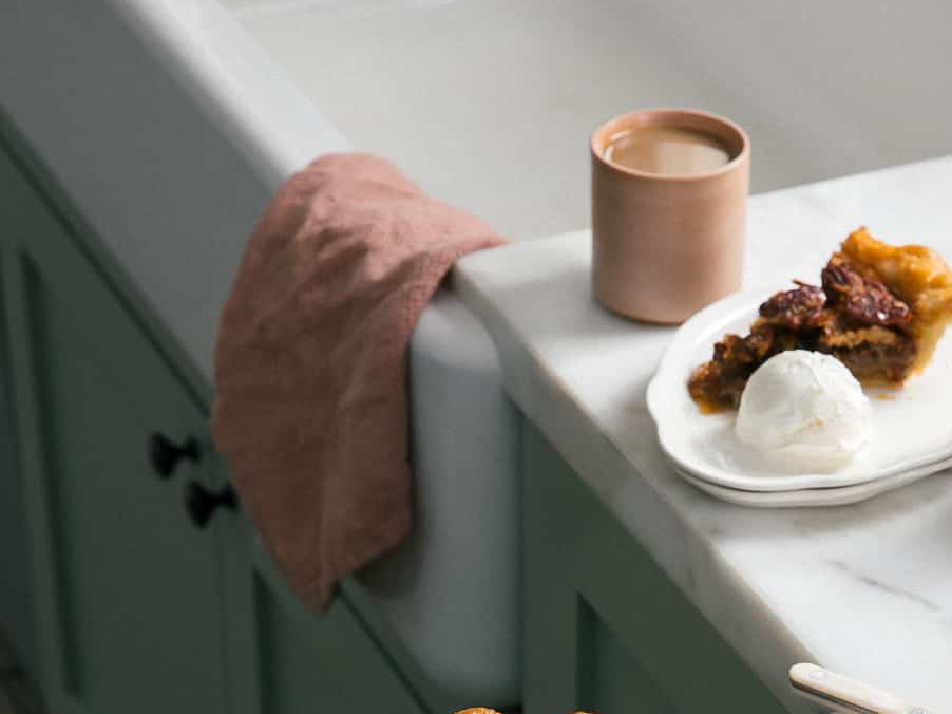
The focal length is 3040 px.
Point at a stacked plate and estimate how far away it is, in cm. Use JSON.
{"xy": [896, 432], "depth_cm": 129.7}
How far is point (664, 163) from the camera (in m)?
1.38
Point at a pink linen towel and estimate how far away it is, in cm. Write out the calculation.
Pixel: (328, 361)
Edge pixels: (297, 592), (360, 153)
Apparent span = sqrt((360 - 297)^2 + (592 - 153)^2) = 443 px
True span: about 21.4 cm
Depth = focal length * true span / apparent span = 3040 * 21.4 / 443 = 146.9 cm
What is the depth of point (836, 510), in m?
1.27
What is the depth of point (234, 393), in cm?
151.3
